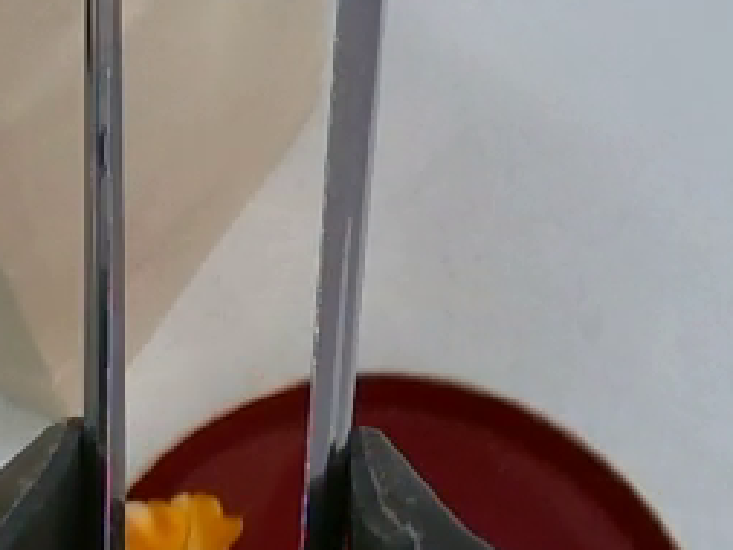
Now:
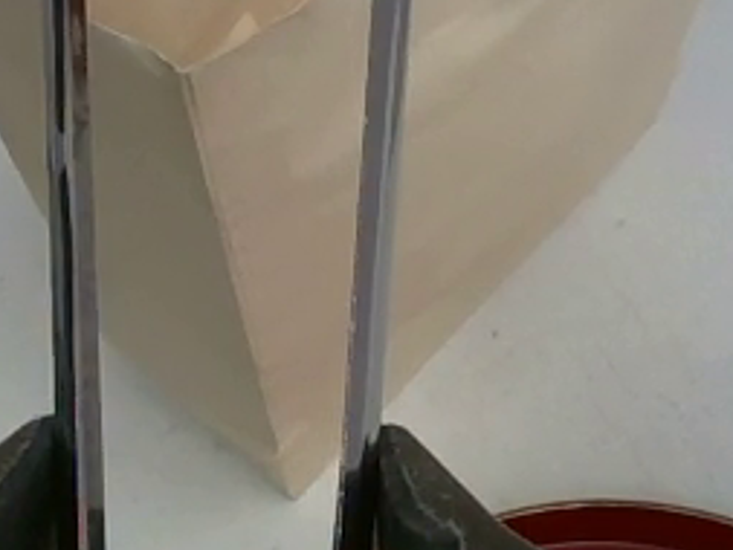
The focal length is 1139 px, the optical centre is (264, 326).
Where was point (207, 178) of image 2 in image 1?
out of view
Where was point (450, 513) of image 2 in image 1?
on the gripper
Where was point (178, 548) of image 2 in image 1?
out of view
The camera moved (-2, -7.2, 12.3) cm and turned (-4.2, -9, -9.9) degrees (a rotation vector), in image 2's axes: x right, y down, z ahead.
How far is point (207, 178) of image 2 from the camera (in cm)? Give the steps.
In image 1: out of view, so can't triangulate
Depth by eye ≈ 24.3 cm
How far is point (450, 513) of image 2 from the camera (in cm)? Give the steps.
In image 1: it moves with the camera, so can't triangulate
Depth by eye ≈ 11.0 cm
